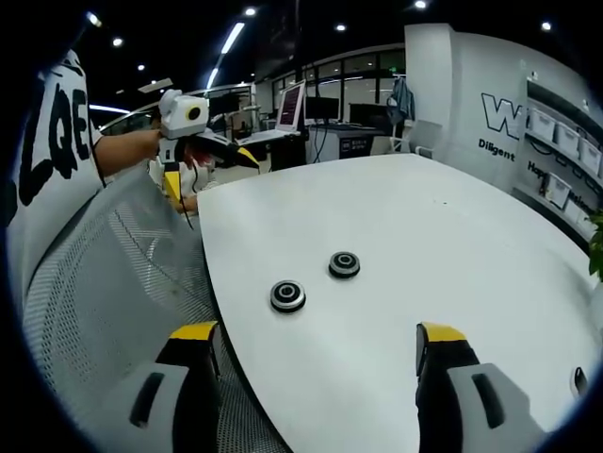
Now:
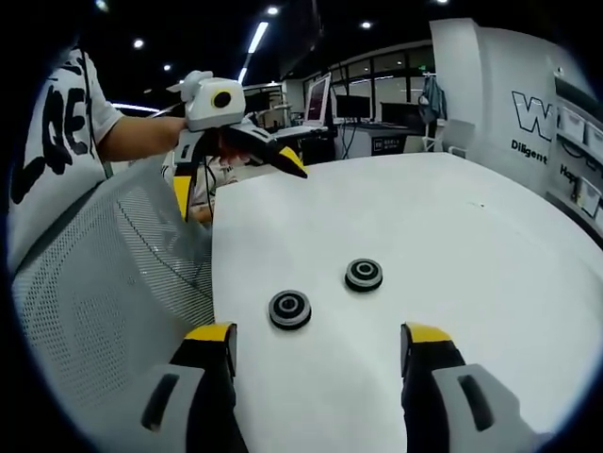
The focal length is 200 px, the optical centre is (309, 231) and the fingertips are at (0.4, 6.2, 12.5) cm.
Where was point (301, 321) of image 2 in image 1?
[299, 304]
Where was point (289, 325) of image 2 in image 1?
[288, 308]
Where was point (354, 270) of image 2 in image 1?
[336, 261]
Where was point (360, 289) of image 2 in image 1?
[342, 276]
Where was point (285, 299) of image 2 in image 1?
[283, 287]
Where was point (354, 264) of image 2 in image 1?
[336, 256]
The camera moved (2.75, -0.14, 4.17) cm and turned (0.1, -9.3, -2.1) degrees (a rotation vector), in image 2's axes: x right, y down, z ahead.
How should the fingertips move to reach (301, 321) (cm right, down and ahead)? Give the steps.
Same point in image 1: (299, 304)
Lens distortion: small
With the camera's turn undone = (299, 304) rotated by (-0.1, 9.3, 2.1) degrees = (329, 305)
Shift in x = 329 - 301 = 28 px
Pixels from centre = 329 - 309 = 20 px
Depth = (focal length × move right - pixels from centre × move ahead) / shift = (200 × 2.75 - 20 × 4.17) / 28 = (550 - 83.4) / 28 = 466.6 / 28 = 16.7 cm
Right of the camera ≈ -0.7 cm
Down from the camera ≈ 8.1 cm
Offset = (right, down, depth) - fingertips = (-0.7, 8.1, 16.7) - (0.4, 6.2, 12.5) = (-1.1, 1.9, 4.2) cm
Between the fingers? no
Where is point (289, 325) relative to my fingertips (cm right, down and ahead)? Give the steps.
Same point in image 1: (288, 308)
Lens distortion: small
With the camera's turn undone = (288, 308) rotated by (-0.1, 9.3, 2.1) degrees = (318, 308)
Shift in x = 318 - 289 = 29 px
Pixels from centre = 318 - 309 = 9 px
Depth = (focal length × move right - pixels from centre × move ahead) / shift = (200 × 2.75 - 9 × 4.17) / 29 = (550 - 37.53) / 29 = 512.47 / 29 = 17.7 cm
Right of the camera ≈ -2.0 cm
Down from the camera ≈ 9.0 cm
Offset = (right, down, depth) - fingertips = (-2.0, 9.0, 17.7) - (0.4, 6.2, 12.5) = (-2.4, 2.8, 5.2) cm
Between the fingers? no
